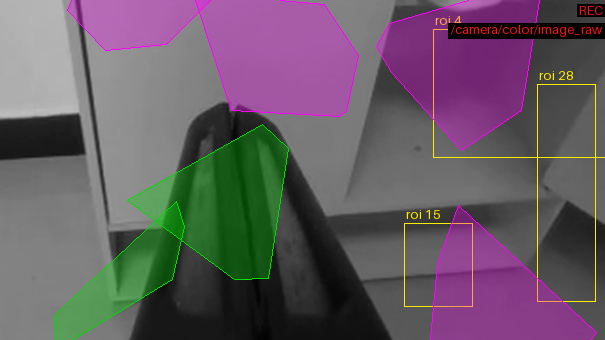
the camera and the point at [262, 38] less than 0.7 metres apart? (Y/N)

Y

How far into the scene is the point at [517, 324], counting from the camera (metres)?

0.769 metres

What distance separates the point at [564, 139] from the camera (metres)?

0.680 metres

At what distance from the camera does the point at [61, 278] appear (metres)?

0.702 metres

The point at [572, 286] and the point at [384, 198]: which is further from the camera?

The point at [572, 286]

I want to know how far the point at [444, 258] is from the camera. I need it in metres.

0.795 metres

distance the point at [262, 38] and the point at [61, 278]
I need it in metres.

0.413 metres

